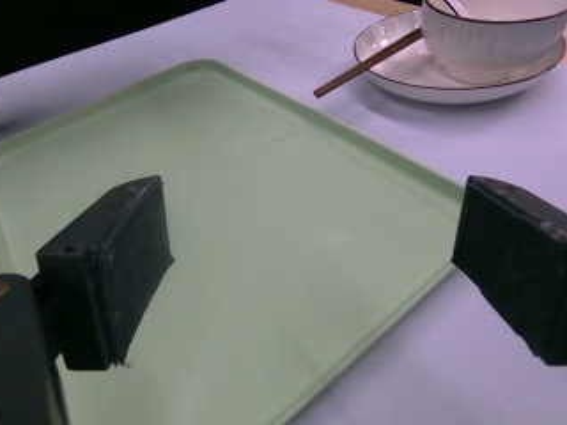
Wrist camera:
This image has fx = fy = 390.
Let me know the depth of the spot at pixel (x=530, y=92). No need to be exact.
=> 32 centimeters
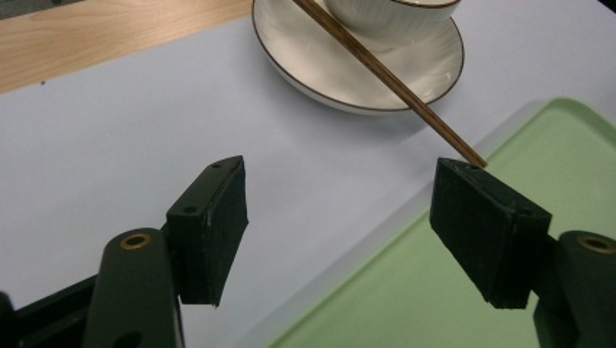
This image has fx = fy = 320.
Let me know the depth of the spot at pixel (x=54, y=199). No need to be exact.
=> 19 centimeters
